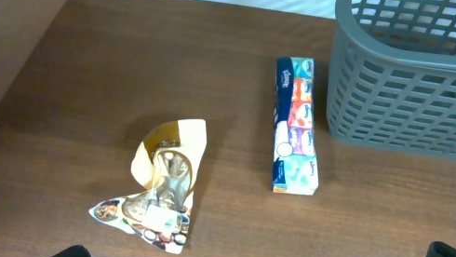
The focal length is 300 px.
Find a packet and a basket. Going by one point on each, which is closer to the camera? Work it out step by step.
Packet: pixel (150, 214), depth ≈ 45.9 cm
Basket: pixel (424, 100), depth ≈ 41.6 cm
Compare the depths: 41.6 < 45.9
Closer: basket
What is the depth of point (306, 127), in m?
0.523
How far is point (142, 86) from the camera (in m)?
0.612
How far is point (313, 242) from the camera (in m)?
0.497
